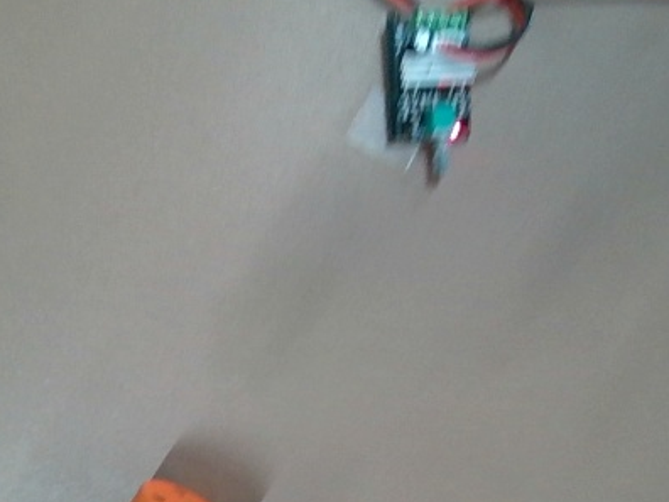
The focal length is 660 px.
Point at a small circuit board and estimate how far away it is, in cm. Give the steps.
Location: (429, 70)
Edge pixels: (429, 9), (429, 158)
Apparent span = 158 - 9 = 149 px
Actual span: about 5.8 cm
Distance = focal length * actual span / apparent span = 660 * 5.8 / 149 = 25.7 cm
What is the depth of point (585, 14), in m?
0.277
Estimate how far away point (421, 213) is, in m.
0.280
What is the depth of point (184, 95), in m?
0.270
